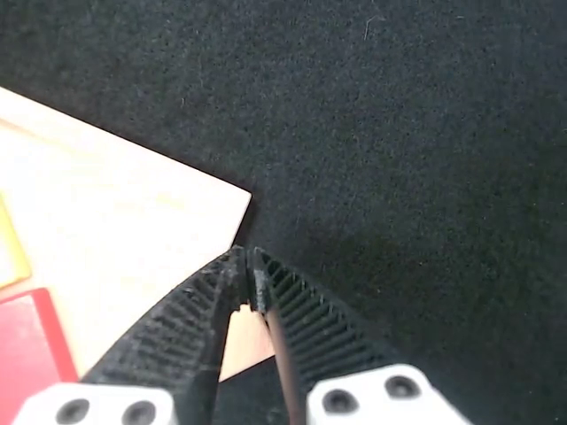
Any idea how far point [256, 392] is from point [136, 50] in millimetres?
About 136 millimeters.
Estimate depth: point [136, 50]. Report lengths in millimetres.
About 153 millimeters.
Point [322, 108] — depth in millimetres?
About 156 millimeters.
